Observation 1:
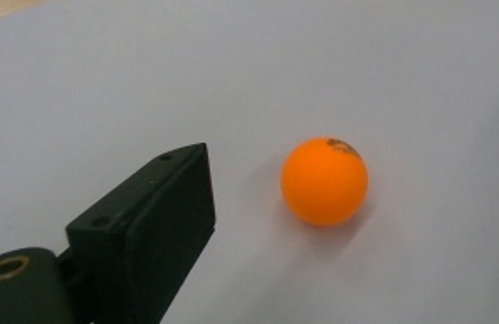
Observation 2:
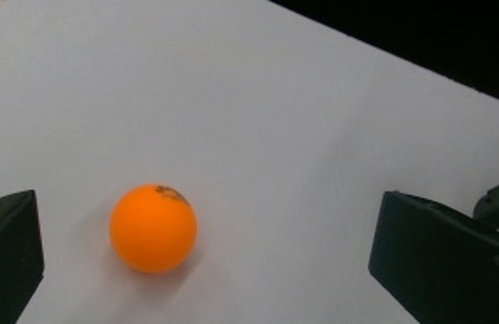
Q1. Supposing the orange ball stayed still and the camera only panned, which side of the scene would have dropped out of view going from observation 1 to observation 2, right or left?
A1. Left.

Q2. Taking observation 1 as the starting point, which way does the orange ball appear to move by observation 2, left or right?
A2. Left.

